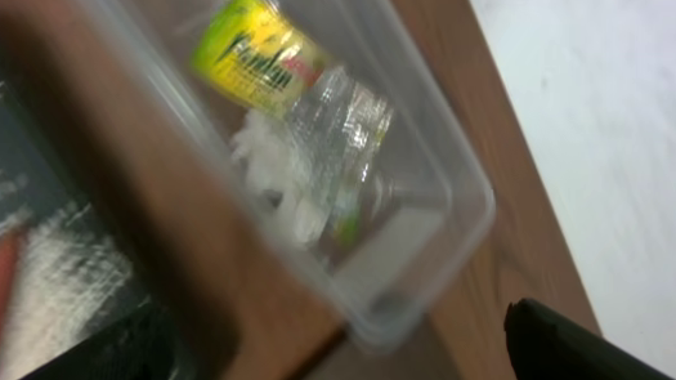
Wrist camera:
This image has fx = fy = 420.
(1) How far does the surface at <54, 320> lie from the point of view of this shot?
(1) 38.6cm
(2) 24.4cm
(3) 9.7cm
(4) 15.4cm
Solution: (2) 24.4cm
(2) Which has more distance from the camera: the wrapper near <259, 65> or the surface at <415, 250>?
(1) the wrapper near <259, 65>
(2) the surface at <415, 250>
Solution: (2) the surface at <415, 250>
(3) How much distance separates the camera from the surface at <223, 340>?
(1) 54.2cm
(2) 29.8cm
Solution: (2) 29.8cm
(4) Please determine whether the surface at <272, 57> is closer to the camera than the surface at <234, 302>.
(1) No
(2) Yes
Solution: (2) Yes
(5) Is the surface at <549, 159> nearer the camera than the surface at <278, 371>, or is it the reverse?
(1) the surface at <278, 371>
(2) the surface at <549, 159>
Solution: (1) the surface at <278, 371>
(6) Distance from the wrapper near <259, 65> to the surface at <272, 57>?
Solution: 0.9cm
